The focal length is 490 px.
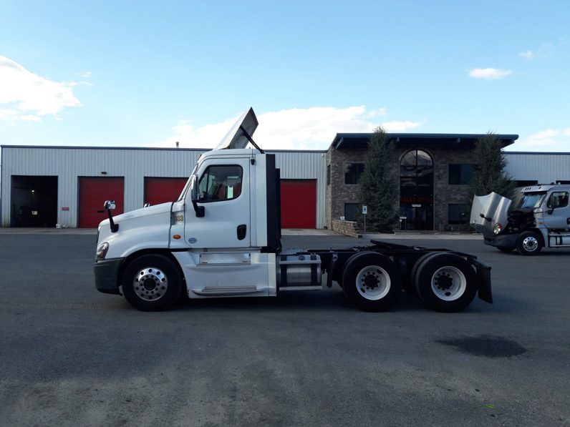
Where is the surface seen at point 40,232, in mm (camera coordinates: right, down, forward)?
(-16115, 1274, 32062)

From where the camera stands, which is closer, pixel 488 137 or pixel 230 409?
pixel 230 409

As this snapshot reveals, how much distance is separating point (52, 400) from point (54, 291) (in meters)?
5.96

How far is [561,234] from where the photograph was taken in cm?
1780

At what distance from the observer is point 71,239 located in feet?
82.5

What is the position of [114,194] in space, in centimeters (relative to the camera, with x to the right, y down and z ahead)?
(-1352, -153, 3853)

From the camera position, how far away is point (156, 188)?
3869 cm

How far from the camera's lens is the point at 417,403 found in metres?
4.21

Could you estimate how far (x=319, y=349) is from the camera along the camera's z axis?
5785mm

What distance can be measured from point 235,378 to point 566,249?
20.9m

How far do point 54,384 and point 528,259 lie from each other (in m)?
15.5

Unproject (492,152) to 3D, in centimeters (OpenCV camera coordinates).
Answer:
(1451, -426, 3406)

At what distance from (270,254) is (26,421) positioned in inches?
172

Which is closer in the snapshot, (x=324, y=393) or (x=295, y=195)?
(x=324, y=393)

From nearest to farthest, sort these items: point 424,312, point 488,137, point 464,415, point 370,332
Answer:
point 464,415
point 370,332
point 424,312
point 488,137

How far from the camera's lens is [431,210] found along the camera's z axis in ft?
122

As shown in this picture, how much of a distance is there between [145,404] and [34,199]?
4382 centimetres

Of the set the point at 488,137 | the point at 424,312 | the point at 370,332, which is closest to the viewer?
the point at 370,332

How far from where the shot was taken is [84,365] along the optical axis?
5.13 metres

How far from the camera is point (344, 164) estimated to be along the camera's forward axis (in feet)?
122

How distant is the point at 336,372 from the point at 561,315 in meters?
4.82

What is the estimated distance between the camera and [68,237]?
90.9ft

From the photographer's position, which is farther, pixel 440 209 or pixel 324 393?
pixel 440 209
